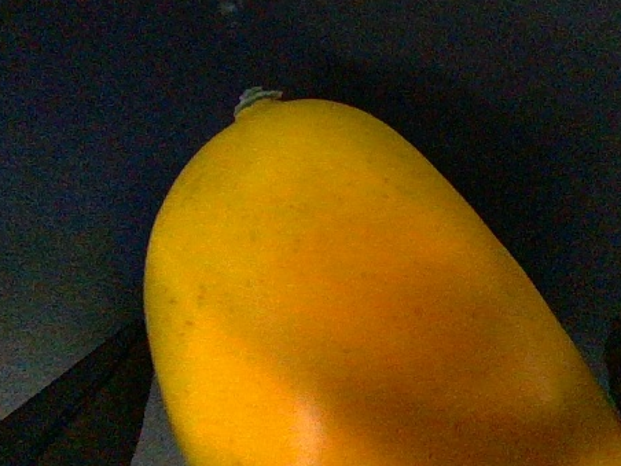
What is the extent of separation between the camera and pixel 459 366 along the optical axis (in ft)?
0.23

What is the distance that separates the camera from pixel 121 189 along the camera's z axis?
111mm

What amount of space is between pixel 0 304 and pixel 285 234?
0.07m

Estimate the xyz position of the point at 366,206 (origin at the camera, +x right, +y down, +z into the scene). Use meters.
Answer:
(0.007, -0.003, 0.072)

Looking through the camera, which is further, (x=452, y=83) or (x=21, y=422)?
(x=452, y=83)

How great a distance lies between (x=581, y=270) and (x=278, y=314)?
8.8 centimetres

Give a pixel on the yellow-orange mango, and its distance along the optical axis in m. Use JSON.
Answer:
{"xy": [363, 344], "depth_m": 0.069}

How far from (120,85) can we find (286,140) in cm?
5.2

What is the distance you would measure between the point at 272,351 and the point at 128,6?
0.08 m

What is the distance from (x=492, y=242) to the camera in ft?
0.26

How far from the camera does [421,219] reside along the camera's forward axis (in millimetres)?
73

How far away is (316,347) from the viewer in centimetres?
6.9

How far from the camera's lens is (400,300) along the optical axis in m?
0.07

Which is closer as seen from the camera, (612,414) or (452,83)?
(612,414)

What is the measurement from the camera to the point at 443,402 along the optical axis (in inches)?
2.72

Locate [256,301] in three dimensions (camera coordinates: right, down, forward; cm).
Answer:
(-0.7, 0.9, 7.1)

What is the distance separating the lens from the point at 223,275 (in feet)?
0.24
